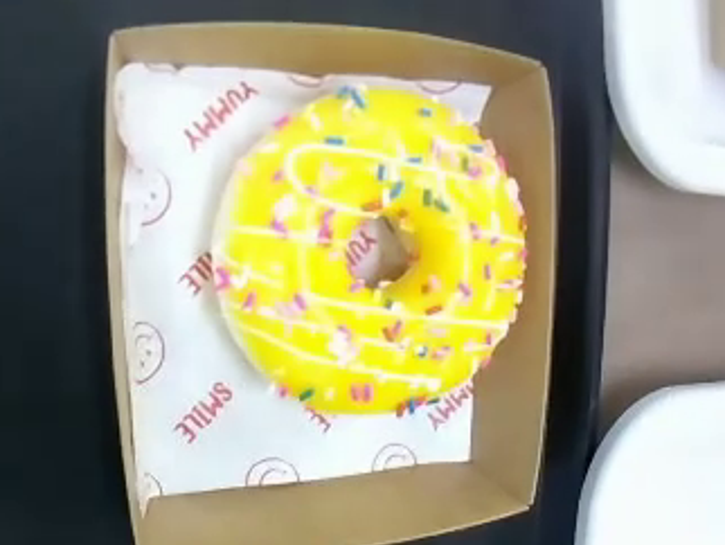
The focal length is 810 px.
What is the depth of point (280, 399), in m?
0.253
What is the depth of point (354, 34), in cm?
20.9
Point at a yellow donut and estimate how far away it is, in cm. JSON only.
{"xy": [368, 154], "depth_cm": 20.8}
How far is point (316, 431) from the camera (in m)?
0.259
